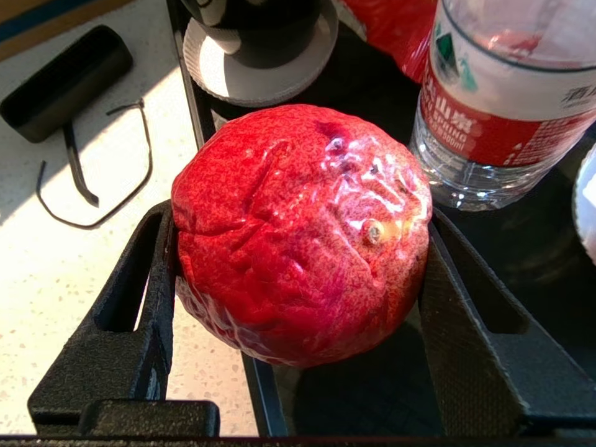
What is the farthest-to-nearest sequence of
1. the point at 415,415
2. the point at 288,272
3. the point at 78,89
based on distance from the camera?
the point at 78,89 → the point at 415,415 → the point at 288,272

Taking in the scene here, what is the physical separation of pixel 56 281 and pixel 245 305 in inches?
9.13

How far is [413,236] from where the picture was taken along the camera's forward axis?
96 mm

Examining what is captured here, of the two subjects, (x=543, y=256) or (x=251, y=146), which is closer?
(x=251, y=146)

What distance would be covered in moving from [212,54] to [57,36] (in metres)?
0.154

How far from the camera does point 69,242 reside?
264mm

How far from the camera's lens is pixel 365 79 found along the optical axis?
0.263m

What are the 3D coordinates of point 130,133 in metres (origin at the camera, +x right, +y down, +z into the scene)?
(-0.123, -0.066, 0.281)

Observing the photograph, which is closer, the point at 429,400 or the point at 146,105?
the point at 429,400

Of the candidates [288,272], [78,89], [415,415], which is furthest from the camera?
[78,89]

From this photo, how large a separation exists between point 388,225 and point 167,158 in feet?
0.704

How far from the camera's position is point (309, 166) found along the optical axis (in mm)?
87

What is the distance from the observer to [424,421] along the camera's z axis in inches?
7.84

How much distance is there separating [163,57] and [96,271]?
168 mm

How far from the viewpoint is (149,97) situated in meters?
0.288

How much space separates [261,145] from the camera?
0.090 meters

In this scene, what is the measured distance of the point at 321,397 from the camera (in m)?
0.211

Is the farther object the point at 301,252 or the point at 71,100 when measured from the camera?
the point at 71,100

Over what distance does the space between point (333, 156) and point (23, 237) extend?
0.276 meters

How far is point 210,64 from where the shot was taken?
0.280 m

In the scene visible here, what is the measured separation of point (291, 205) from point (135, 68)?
273mm

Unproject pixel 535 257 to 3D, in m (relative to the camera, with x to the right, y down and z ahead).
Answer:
(0.122, 0.018, 0.217)

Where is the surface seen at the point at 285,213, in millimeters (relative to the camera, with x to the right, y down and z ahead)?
(-3, -2, 83)
